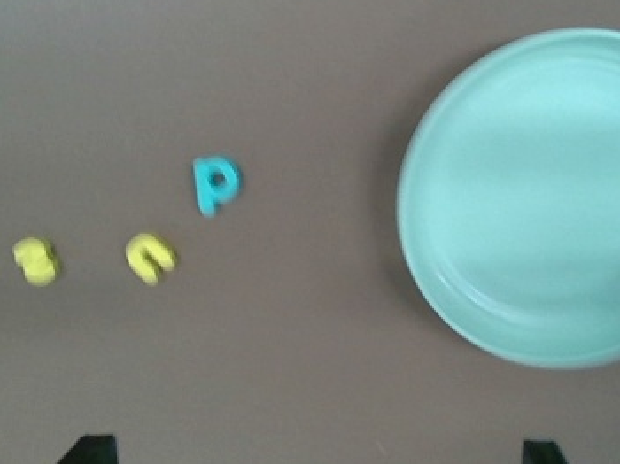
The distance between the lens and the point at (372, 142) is 40.0 centimeters.
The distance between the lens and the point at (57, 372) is 46.5 centimeters.
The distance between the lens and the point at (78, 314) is 45.0 centimeters.
